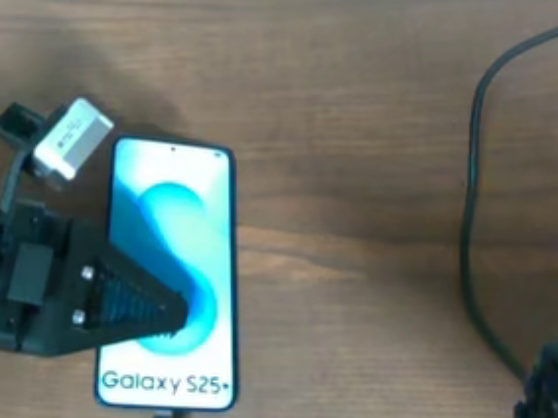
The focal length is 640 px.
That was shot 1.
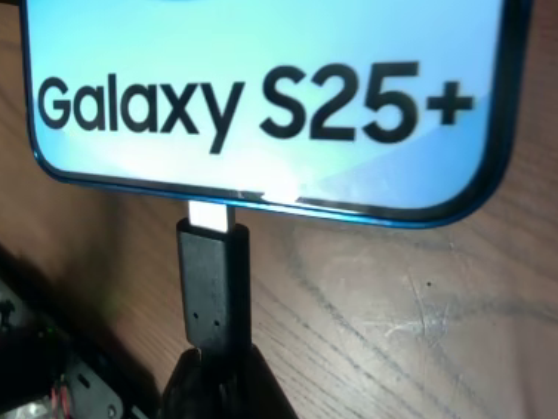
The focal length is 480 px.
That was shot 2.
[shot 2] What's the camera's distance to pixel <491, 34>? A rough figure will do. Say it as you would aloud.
five centimetres
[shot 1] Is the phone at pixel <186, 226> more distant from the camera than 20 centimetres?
yes
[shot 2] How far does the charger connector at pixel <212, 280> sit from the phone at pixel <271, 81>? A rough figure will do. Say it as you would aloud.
four centimetres
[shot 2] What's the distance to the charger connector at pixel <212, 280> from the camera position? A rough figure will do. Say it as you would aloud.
eight centimetres
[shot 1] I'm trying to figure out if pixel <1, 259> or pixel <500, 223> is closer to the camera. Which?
pixel <1, 259>
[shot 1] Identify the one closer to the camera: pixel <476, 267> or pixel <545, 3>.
pixel <476, 267>
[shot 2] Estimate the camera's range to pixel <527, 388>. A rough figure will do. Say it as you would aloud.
twenty-four centimetres
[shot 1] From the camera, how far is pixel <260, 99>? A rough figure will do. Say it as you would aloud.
forty-three centimetres
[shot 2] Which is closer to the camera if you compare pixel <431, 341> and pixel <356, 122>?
pixel <356, 122>
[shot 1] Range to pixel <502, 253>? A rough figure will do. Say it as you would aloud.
thirty-eight centimetres
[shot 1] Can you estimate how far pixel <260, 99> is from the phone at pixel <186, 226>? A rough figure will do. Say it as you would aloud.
eleven centimetres
